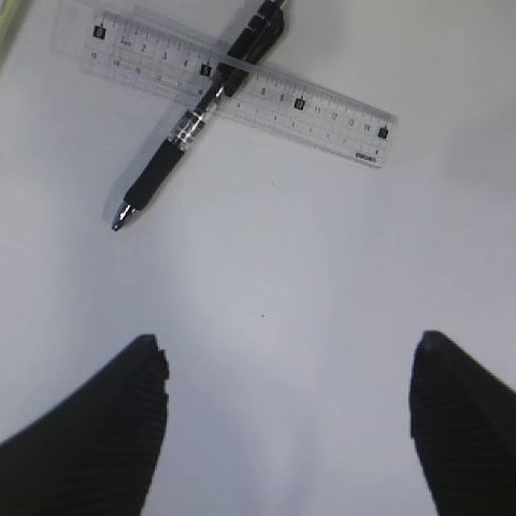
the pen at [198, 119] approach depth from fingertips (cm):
17
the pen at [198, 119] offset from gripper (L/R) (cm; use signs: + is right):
-4
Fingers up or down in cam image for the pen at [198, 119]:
up
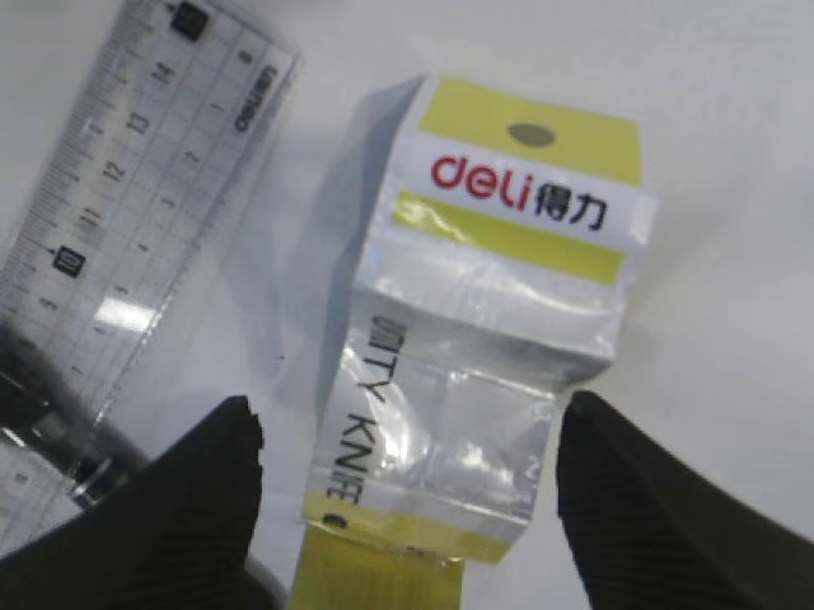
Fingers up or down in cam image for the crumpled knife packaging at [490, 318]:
up
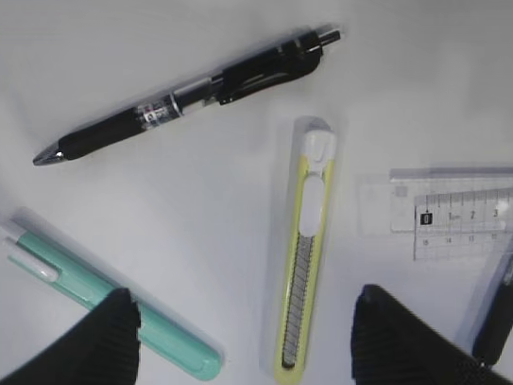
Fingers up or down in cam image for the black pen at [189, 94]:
up
